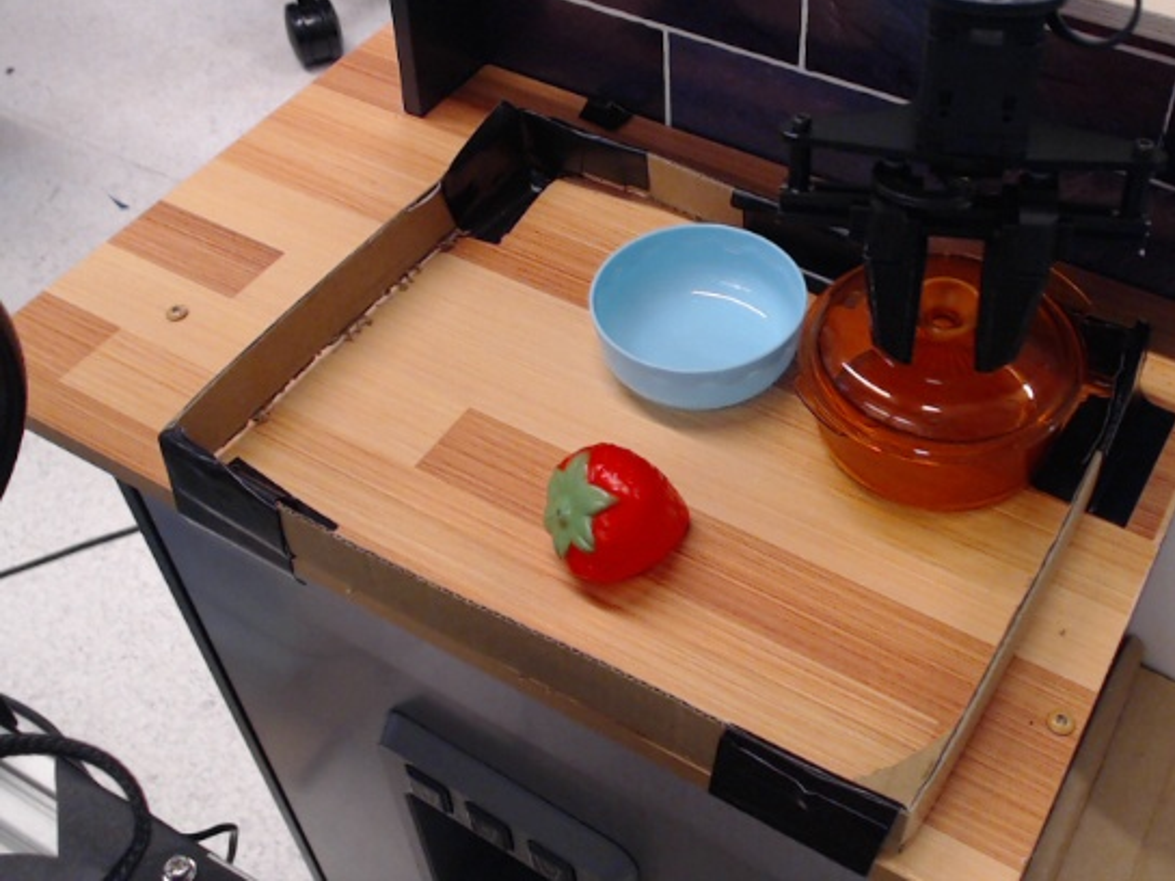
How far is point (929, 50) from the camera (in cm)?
33.5
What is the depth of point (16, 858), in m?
0.26
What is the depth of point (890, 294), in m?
0.37
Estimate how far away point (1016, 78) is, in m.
0.33
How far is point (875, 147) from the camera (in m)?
0.35
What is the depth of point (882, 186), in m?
0.36
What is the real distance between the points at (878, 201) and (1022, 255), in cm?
4.2
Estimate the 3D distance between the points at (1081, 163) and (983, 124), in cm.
2.8
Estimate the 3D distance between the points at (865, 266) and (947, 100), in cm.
5.2
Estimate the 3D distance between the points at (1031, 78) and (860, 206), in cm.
5.5
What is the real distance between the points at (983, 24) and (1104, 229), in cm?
6.9
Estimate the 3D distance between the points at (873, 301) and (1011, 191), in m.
0.05
